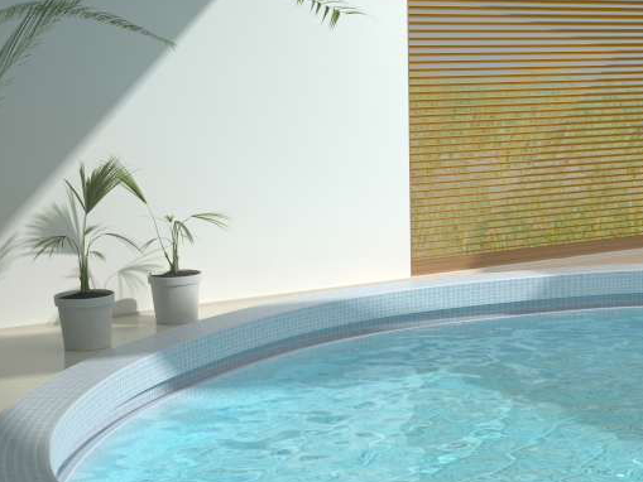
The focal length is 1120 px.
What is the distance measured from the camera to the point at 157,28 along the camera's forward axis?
28.7 feet

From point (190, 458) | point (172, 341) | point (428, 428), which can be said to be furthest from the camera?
point (172, 341)

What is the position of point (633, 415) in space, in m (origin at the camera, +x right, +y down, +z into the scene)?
(1.85, 1.04, 6.59)

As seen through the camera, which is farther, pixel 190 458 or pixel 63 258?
pixel 63 258

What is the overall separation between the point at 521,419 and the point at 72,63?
169 inches

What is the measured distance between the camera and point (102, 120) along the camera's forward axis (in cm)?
861

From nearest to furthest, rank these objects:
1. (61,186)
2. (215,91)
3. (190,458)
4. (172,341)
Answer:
(190,458) < (172,341) < (61,186) < (215,91)

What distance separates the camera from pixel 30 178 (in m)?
8.38

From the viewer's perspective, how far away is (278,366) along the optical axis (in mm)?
8084

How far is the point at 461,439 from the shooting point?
20.4ft

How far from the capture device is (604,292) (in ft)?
32.2

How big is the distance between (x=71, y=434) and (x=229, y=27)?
4219mm

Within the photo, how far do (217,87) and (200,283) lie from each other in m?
1.57

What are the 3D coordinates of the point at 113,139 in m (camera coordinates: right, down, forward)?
(-1.60, -0.77, 8.66)

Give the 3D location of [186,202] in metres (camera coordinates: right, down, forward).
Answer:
(-1.08, -0.30, 9.00)

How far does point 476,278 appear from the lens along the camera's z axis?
9637 mm

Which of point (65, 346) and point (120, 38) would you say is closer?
point (65, 346)

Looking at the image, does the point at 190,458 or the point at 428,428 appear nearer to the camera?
the point at 190,458

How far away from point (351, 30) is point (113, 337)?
11.2ft

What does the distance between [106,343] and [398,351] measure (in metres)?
2.21

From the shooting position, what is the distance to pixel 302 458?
5.97m

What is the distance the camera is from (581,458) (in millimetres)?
5841

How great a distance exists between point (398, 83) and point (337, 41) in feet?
2.30
